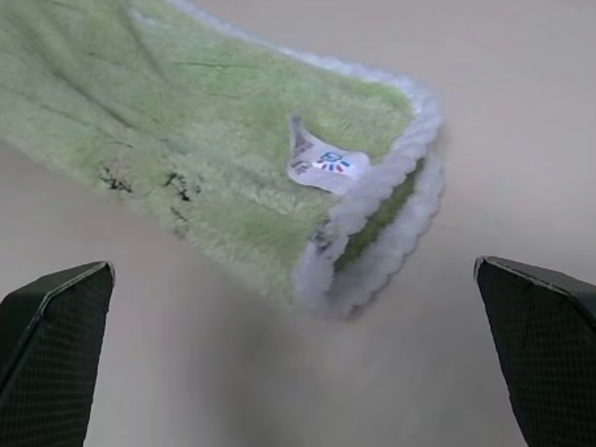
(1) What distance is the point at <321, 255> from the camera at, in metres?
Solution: 0.144 m
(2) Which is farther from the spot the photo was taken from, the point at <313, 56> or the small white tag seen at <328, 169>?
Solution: The point at <313, 56>
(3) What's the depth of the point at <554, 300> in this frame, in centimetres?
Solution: 8.0 cm
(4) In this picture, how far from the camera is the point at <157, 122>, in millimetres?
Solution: 181 mm
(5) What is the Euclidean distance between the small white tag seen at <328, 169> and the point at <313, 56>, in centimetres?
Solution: 6.0 cm
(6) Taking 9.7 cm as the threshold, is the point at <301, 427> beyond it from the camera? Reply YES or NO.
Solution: YES
